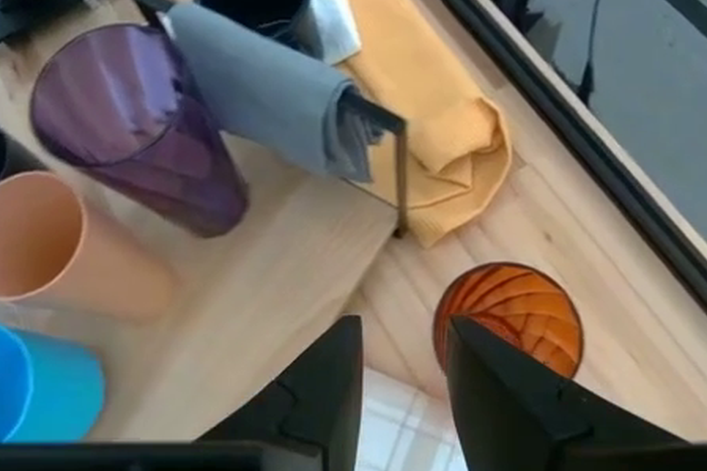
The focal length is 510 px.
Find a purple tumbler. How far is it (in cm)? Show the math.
Location: (120, 117)
Endpoints: (77, 36), (172, 221)
Size in the image = sqrt((172 - 77)**2 + (221 - 36)**2) = 208 px
Actual size ~ 12.6 cm
Depth = focal length * actual size / size in the image = 510 * 12.6 / 208 = 30.9 cm
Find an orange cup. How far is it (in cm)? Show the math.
Location: (46, 252)
Endpoints: (61, 303), (77, 194)
Size in the image = sqrt((77 - 61)**2 + (303 - 194)**2) = 110 px
Actual size ~ 6.6 cm
Depth = focal length * actual size / size in the image = 510 * 6.6 / 110 = 30.6 cm
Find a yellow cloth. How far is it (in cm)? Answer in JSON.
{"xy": [410, 76], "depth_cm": 48.2}
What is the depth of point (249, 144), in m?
0.44
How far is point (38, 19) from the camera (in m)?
0.54
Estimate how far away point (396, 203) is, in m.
0.41
